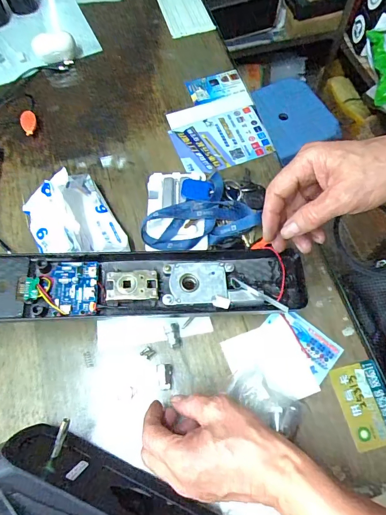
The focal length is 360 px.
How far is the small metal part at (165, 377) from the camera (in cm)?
39.9
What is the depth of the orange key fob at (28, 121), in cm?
55.2
